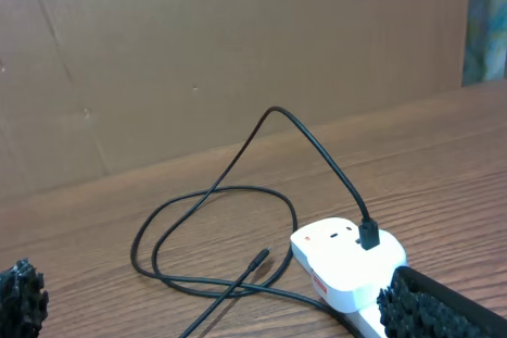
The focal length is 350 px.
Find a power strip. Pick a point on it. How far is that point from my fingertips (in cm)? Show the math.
Where the fingertips would meet: pixel (219, 283), depth: about 9.5 cm
Power strip: pixel (351, 271), depth: about 25.4 cm
Ahead = object depth - fingertip depth = 25.4 - 9.5 = 15.9 cm
Right of the fingertips: about 9.5 cm
Down from the fingertips: about 5.0 cm
Distance = sqrt(ahead^2 + right^2 + down^2) = sqrt(15.9^2 + 9.5^2 + 5.0^2) = 19.2 cm
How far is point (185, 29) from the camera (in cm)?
56.5
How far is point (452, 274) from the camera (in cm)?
29.4
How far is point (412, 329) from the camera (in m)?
0.084
